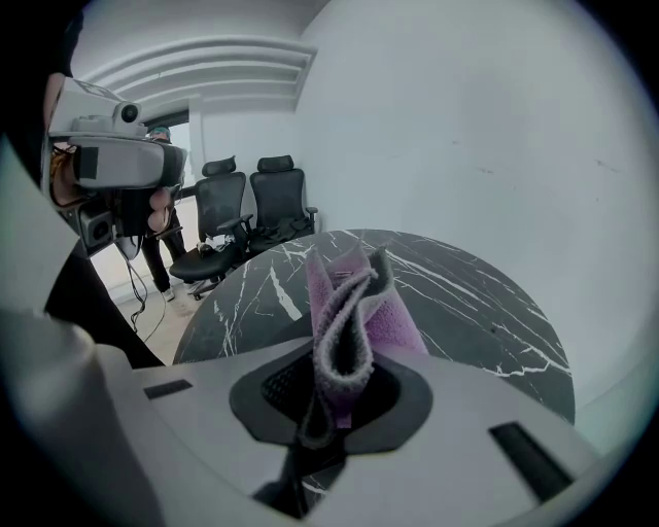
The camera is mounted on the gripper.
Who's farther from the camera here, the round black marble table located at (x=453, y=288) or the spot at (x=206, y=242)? spot at (x=206, y=242)
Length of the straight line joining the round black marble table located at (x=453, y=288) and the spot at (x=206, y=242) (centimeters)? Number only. 147.7
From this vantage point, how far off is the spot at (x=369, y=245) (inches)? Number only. 18.7
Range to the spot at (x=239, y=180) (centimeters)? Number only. 106.0
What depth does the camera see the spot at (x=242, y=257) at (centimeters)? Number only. 108.0
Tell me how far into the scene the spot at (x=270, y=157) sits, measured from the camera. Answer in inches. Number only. 49.4
